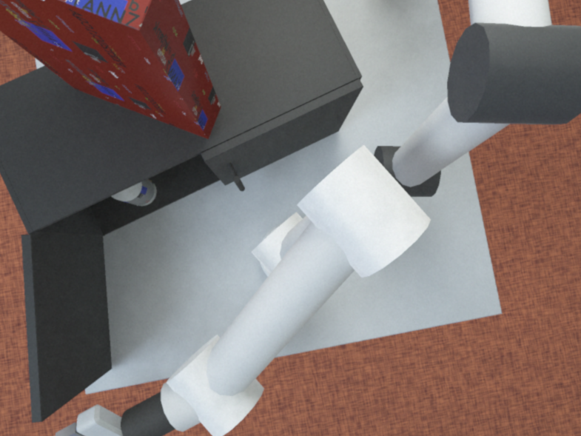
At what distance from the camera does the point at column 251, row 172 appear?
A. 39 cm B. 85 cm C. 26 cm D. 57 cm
B
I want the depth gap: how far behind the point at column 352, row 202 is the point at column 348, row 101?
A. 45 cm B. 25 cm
B
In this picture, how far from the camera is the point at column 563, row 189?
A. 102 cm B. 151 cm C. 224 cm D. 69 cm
B
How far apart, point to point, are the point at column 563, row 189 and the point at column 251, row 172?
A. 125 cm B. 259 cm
A
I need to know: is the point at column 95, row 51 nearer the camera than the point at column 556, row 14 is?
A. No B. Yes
B
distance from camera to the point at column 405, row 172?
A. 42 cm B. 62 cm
B
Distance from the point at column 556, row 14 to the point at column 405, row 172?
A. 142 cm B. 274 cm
A
